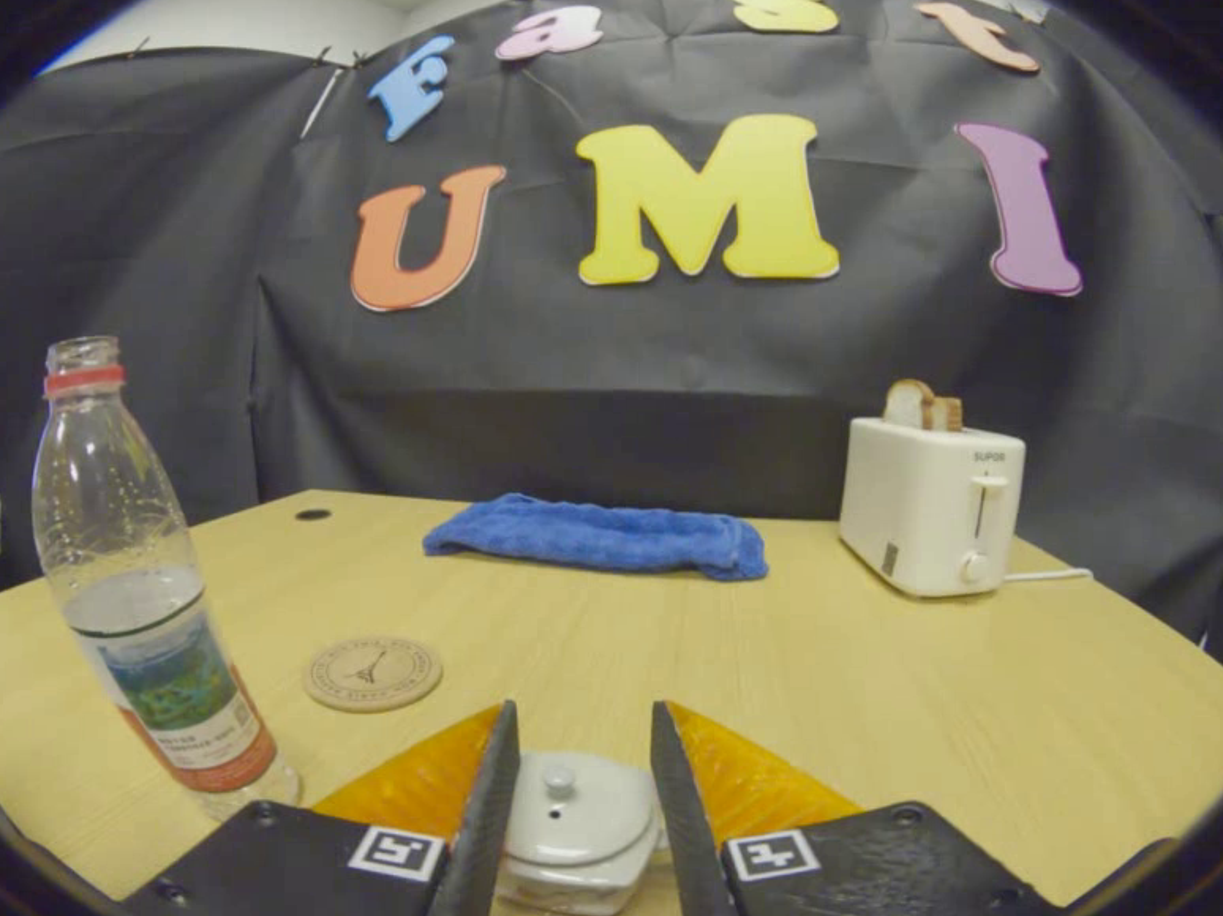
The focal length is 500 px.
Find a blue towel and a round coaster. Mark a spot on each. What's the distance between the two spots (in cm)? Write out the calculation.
Blue towel: at (591, 536), depth ~ 54.7 cm
Round coaster: at (373, 675), depth ~ 27.7 cm
Gap across the image ~ 15.6 cm
Depth gap = 54.7 - 27.7 = 27.0 cm
Distance = sqrt(gap across the image**2 + depth gap**2) = sqrt(15.6**2 + 27.0**2) = 31.2 cm
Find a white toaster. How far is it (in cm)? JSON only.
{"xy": [936, 480], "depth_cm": 36.1}
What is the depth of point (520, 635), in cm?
35.8
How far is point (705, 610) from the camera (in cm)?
40.4
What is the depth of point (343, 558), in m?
0.508
